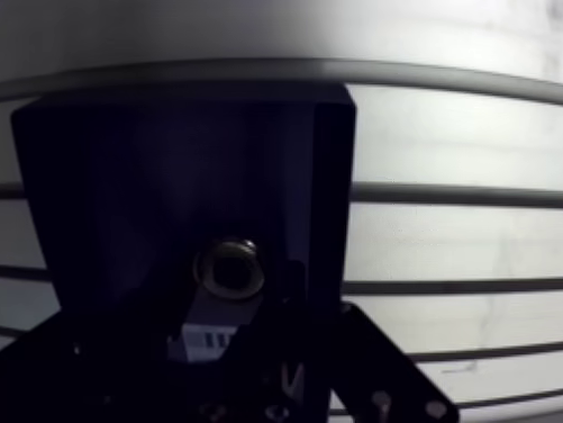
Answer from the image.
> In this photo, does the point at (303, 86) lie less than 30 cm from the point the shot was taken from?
yep
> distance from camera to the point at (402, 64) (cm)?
15.3
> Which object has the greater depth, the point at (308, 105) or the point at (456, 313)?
point at (456, 313)
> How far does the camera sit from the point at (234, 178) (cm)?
17.1
